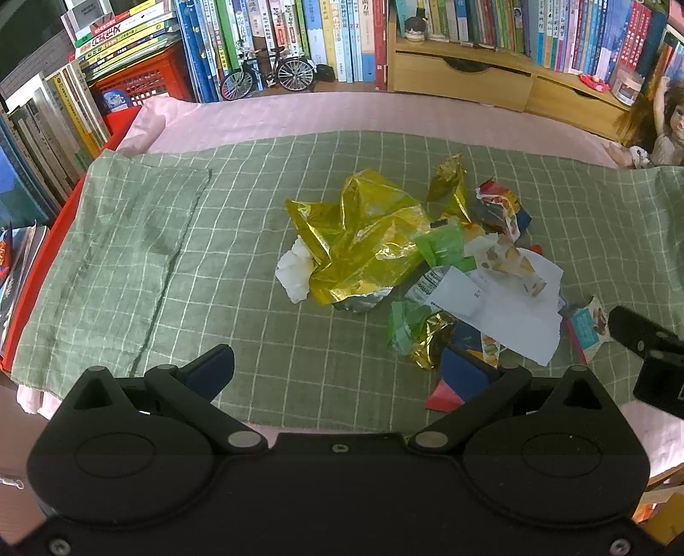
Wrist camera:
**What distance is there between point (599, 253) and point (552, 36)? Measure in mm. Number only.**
363

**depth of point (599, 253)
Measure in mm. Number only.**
297

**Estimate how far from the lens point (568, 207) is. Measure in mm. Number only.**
333

